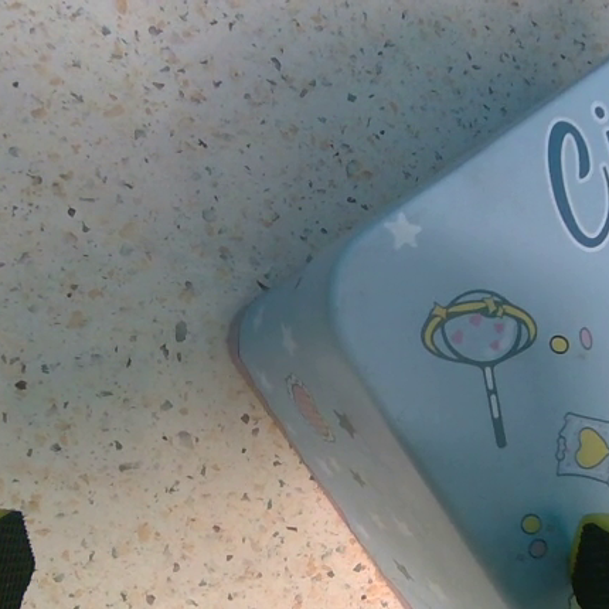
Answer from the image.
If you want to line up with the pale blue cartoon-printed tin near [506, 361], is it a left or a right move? Right.
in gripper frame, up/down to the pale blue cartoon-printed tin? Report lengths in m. 0.028 metres up.
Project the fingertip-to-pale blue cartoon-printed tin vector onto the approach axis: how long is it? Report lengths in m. 0.012 metres.
